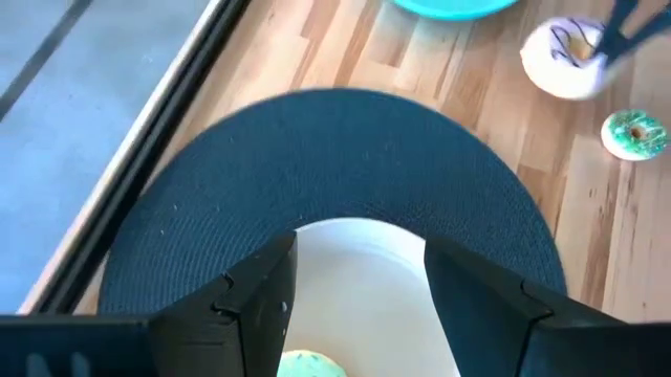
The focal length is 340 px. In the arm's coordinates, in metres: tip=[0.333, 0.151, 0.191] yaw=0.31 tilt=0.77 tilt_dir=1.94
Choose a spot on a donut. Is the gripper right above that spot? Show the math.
Donut: pixel (634, 137)
Spot straight below the gripper: (364, 305)
Offset right in the picture ≈ 0.252 m
Offset up in the picture ≈ 0.145 m
Picture right, in the arm's axes = (cos(yaw), sin(yaw)) = (cos(0.31), sin(0.31)) = (0.952, 0.305)
Picture up, in the arm's axes = (-sin(yaw), cos(yaw)) = (-0.305, 0.952)
Move = offset right × picture right + offset up × picture up = 0.252 × (0.952, 0.305) + 0.145 × (-0.305, 0.952) = (0.196, 0.215) m
Goal = tip + move = (0.333, 0.151) + (0.196, 0.215) = (0.529, 0.366) m
Length of the move = √(0.196² + 0.215²) = 0.291 m
Lined up (within 0.02 m)? 0.291 ≥ 0.02, so no
